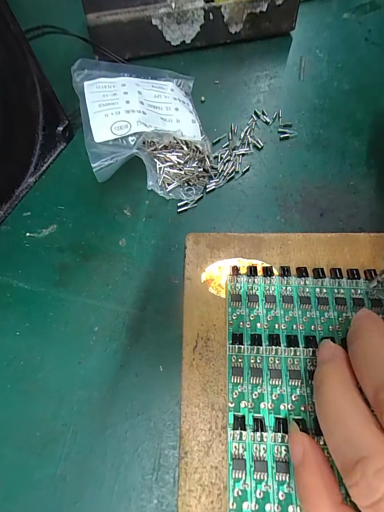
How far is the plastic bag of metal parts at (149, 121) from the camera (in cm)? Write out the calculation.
Endpoints: (161, 68), (162, 197)
Physical size ≈ 7.9 cm
Size in pixels = √((162 − 161)² + (197 − 68)²) = 129 px
Focal length ≈ 270 px
Distance from the camera = focal length × physical size ÷ size in pixels = 270 × 7.9 ÷ 129 = 16.5 cm
